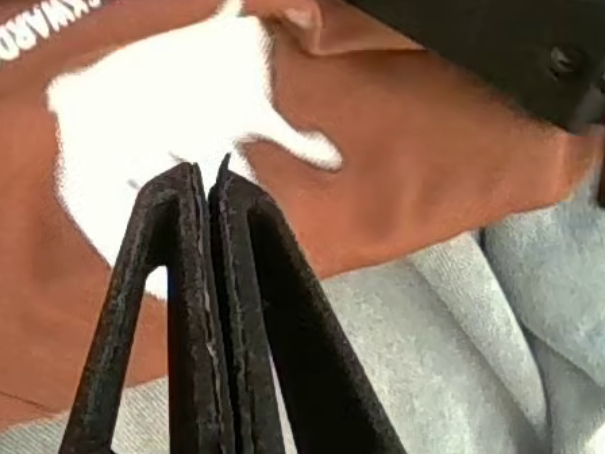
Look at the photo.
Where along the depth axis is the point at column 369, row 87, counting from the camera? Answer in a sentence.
The distance between the lens and the point at column 369, row 87 is 21.3cm.
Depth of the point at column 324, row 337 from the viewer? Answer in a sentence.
The depth of the point at column 324, row 337 is 10.0cm.
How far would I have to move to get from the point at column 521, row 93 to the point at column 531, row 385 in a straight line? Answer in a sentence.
Measured point to point, the point at column 521, row 93 and the point at column 531, row 385 are 18.8cm apart.
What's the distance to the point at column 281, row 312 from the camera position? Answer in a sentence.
The point at column 281, row 312 sits 10.7cm from the camera.
